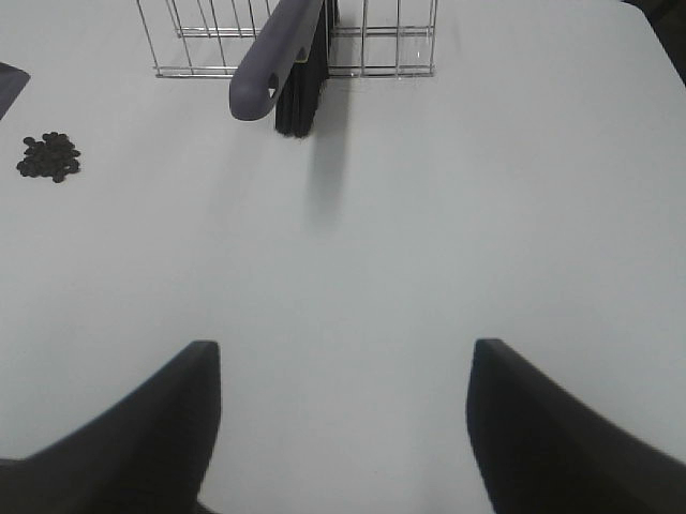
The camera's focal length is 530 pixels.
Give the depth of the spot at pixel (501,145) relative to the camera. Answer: 50.6 cm
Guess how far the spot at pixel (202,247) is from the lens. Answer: 43.8 cm
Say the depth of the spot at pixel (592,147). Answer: 50.1 cm
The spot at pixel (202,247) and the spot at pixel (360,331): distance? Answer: 15.0 cm
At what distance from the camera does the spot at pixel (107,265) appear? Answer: 42.9 cm
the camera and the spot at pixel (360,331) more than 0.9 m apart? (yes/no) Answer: No
